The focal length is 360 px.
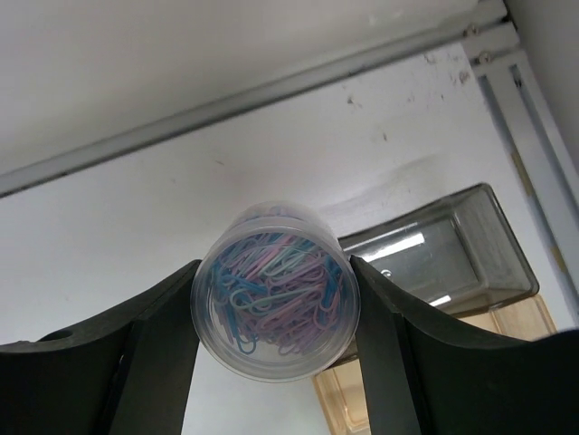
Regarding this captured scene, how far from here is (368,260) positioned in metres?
0.303

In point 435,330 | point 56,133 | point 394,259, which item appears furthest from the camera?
point 56,133

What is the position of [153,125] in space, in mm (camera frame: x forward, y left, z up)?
(339, 131, 90)

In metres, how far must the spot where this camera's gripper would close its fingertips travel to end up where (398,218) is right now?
0.145

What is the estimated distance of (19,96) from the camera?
0.274 metres

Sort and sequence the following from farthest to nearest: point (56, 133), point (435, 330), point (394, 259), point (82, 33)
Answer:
point (56, 133) > point (394, 259) > point (82, 33) > point (435, 330)

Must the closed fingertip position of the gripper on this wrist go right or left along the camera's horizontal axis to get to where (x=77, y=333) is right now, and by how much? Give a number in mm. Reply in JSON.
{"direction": "left", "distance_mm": 41}

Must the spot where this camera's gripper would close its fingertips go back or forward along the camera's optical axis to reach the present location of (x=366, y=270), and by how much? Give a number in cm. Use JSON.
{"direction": "back", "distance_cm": 2.3}

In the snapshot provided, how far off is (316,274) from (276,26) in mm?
241

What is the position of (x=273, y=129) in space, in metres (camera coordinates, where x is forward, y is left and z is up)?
(0.327, 0.016, 0.083)

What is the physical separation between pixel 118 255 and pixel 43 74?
15.5cm

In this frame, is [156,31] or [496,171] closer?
[156,31]

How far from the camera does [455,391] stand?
0.055 meters

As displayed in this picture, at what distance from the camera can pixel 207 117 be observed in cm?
33.5

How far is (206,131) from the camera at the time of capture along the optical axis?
1.087 feet

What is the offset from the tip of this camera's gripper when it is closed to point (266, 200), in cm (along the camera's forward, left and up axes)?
(17.1, 1.7, 3.6)

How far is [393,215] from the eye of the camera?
309 millimetres

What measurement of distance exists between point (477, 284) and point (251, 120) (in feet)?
0.790

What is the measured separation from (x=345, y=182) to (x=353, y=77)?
9.8 cm

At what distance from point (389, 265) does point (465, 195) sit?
8.5 cm

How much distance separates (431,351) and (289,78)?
0.313 metres

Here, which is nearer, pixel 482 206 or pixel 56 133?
pixel 482 206

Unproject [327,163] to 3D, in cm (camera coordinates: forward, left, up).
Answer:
(31.9, -3.3, 5.0)

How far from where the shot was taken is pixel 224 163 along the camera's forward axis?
327mm

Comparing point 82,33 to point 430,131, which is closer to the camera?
point 82,33

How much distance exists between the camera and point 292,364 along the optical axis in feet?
0.429

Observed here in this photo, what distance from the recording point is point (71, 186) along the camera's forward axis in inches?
13.25
